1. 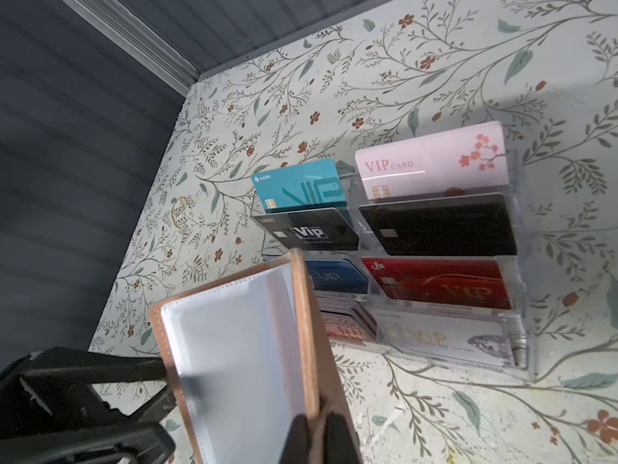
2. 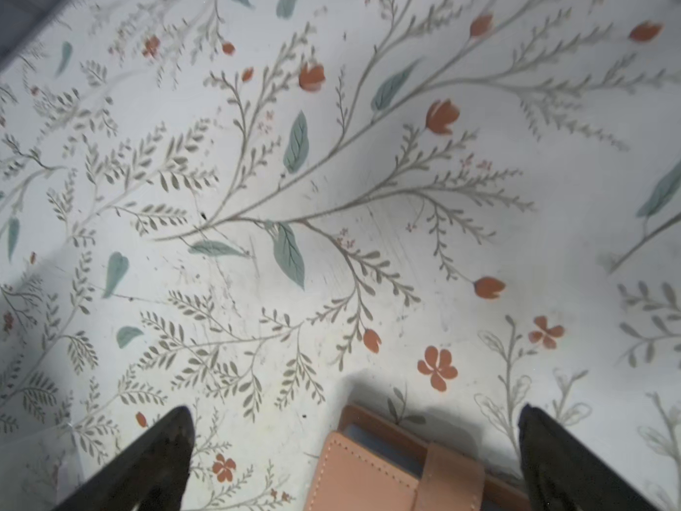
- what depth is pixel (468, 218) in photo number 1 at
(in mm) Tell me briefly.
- Close to 192 millimetres.
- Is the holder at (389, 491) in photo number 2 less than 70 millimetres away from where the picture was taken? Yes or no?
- no
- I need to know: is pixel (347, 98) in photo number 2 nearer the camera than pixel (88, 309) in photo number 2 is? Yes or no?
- yes
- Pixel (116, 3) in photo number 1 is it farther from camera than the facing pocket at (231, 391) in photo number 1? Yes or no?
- yes
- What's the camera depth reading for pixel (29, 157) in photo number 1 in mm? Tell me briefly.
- About 595 millimetres from the camera.
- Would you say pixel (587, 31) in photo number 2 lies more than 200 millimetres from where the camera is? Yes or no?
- no
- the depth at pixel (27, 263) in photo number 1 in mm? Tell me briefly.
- Somewhere near 598 millimetres.
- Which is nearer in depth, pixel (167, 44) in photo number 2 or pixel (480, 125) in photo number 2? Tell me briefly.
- Pixel (480, 125) in photo number 2, by the look of it.
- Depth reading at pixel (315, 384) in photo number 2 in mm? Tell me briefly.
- About 169 millimetres from the camera.
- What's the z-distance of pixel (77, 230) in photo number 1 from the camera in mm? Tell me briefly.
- Looks like 648 millimetres.
